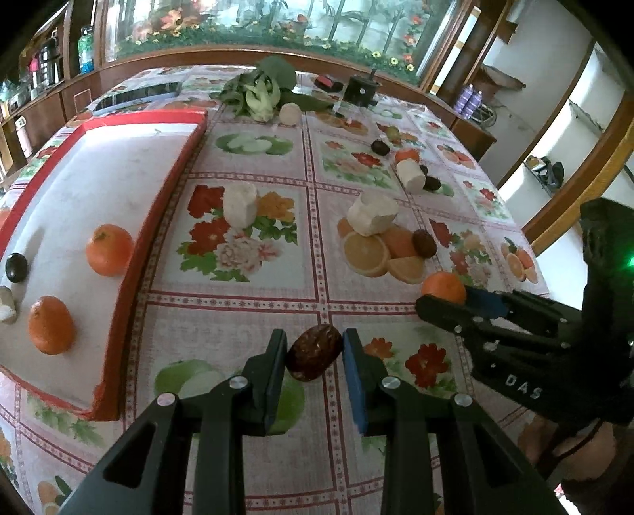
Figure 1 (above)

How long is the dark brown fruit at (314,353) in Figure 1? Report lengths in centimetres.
3.2 cm, roughly.

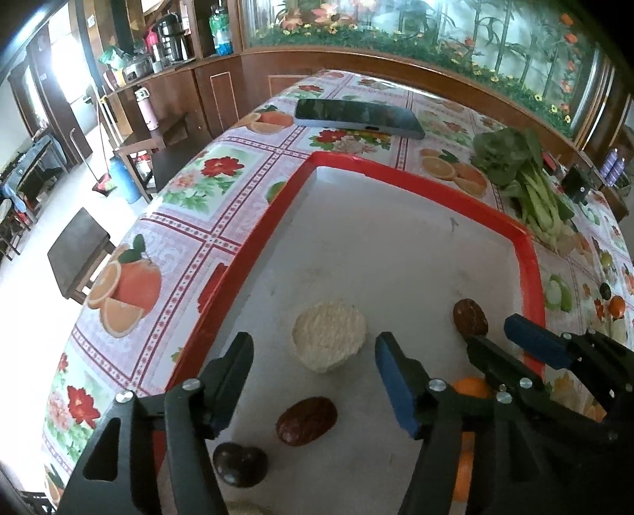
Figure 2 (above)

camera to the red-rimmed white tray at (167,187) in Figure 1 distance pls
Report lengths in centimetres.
About 14.5 cm from the camera.

